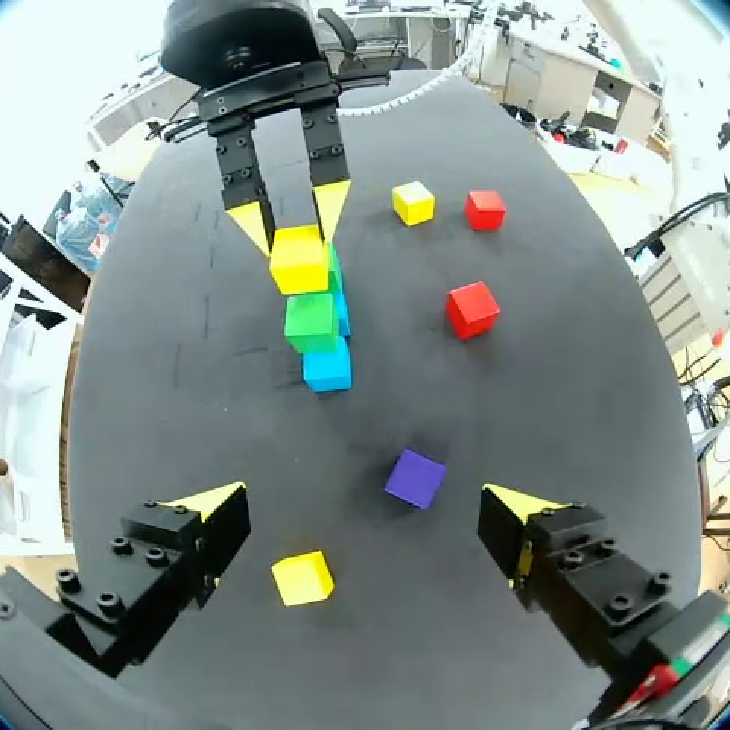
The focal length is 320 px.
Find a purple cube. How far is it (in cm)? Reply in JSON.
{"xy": [412, 479], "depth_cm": 19.0}
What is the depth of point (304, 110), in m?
0.13
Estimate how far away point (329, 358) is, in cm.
22.1
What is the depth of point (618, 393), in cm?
22.0
